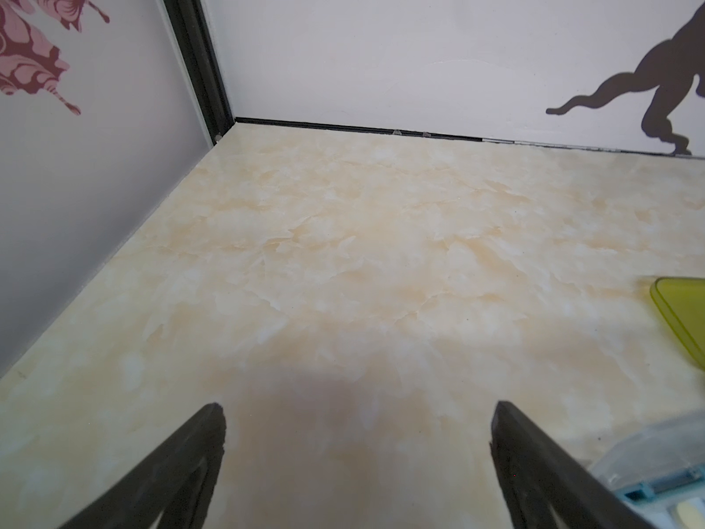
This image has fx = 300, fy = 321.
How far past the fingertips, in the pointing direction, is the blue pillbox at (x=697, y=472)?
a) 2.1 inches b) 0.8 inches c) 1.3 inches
b

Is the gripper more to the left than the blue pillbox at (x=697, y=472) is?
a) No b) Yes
b

